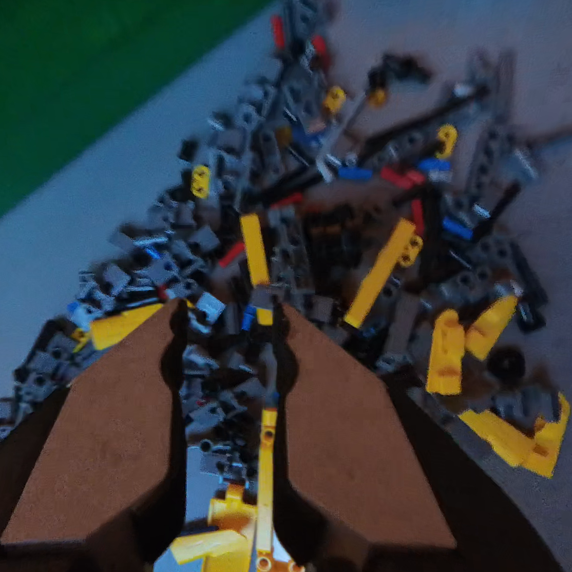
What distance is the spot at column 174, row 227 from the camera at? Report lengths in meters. Roughly 0.207 m.
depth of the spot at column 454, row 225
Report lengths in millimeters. Maybe 211 mm.
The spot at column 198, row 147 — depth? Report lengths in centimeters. Its depth is about 21.9 cm.
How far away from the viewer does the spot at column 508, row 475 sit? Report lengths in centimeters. About 20.3 cm from the camera.
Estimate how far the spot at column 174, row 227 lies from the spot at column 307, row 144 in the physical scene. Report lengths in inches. That's roughly 3.0 in.
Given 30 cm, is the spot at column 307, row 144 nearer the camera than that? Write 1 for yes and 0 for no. 1
